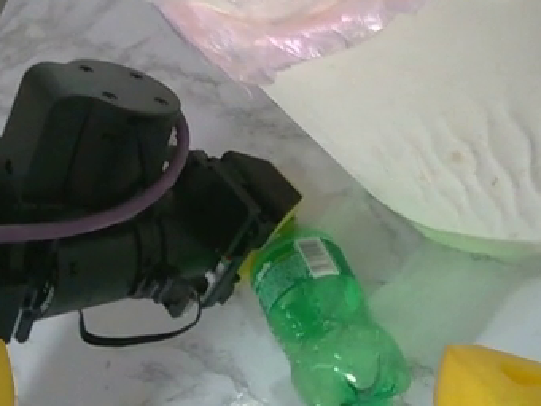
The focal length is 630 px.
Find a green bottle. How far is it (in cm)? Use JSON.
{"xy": [350, 368], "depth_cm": 32.1}
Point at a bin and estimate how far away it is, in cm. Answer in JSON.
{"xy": [524, 121], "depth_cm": 22.6}
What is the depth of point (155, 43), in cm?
64.3
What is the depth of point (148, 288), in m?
0.334
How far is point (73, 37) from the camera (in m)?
0.727
